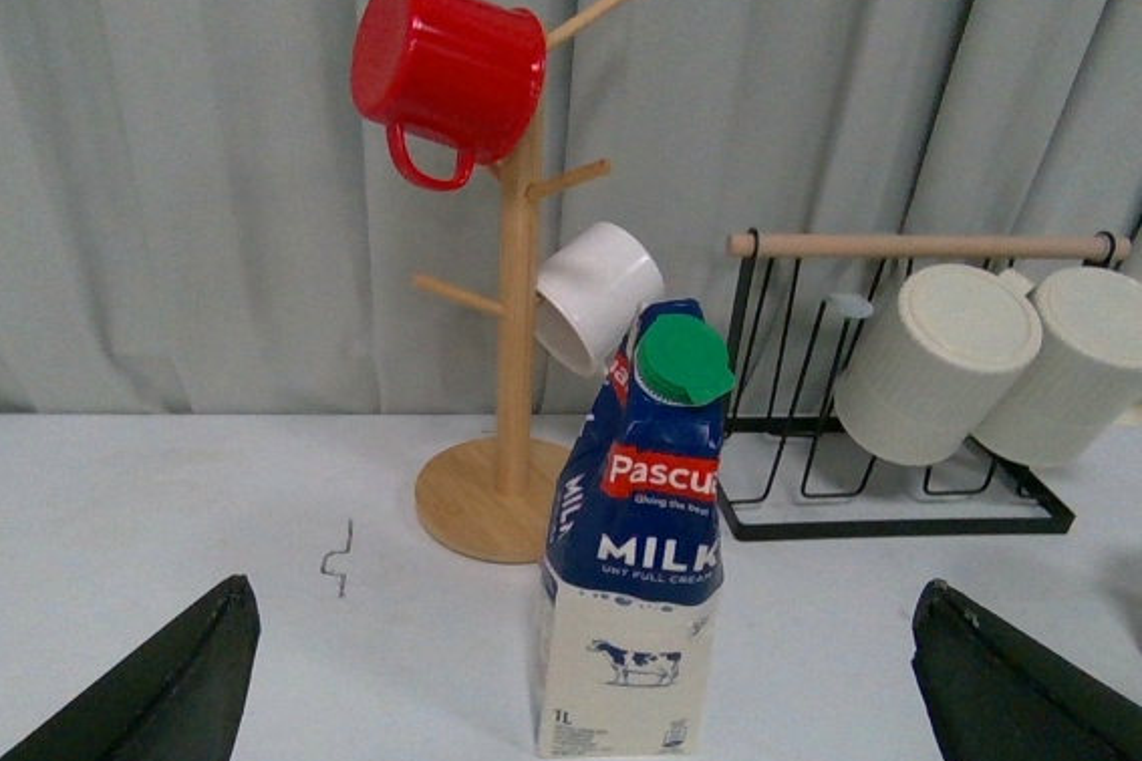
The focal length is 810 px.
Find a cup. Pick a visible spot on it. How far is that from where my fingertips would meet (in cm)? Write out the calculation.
Where the fingertips would meet: at (568, 587), depth ~ 10.2 cm
Cup: at (450, 63), depth ~ 34.9 cm
Ahead = object depth - fingertip depth = 34.9 - 10.2 = 24.7 cm
Right of the fingertips ~ -3.0 cm
Down from the fingertips ~ -17.6 cm
Straight-line distance = sqrt(ahead**2 + right**2 + down**2) = sqrt(24.7**2 + (-3.0)**2 + (-17.6)**2) = 30.5 cm
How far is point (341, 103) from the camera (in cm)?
48.4
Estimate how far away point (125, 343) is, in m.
0.579
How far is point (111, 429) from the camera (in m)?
0.609
